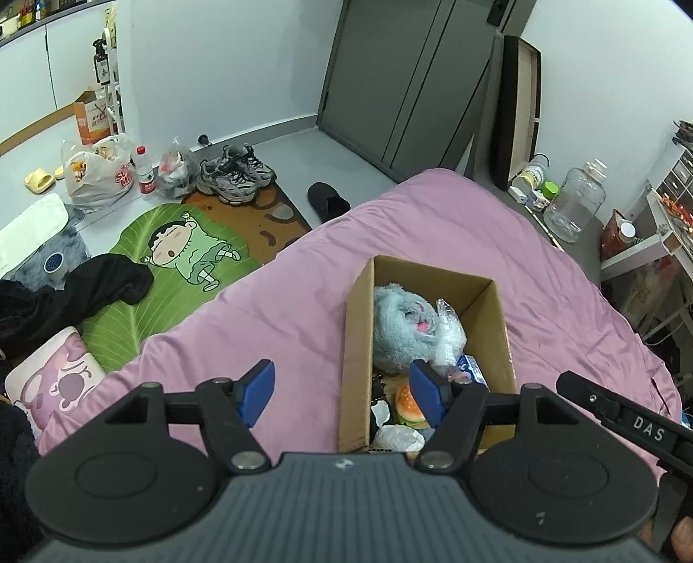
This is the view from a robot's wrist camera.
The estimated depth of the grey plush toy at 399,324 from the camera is 0.304 meters.
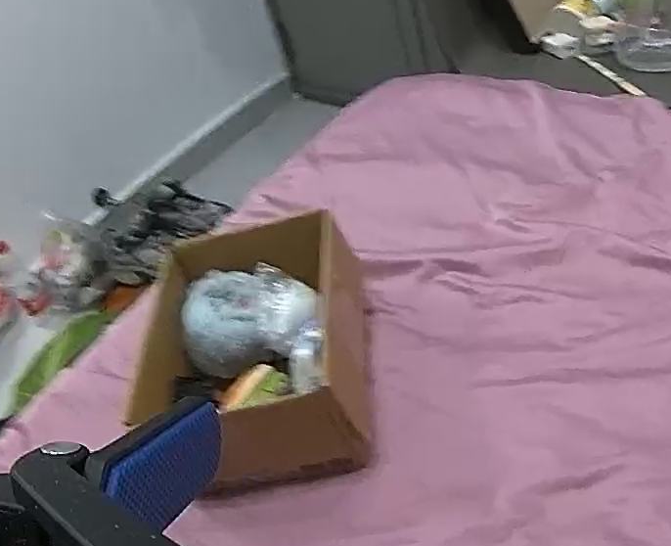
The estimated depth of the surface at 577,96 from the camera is 0.742 meters.
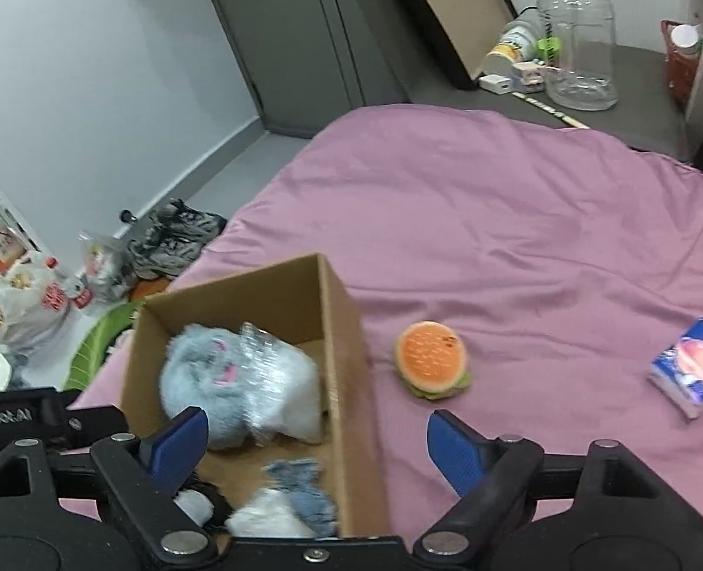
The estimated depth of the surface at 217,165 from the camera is 1.473 meters.
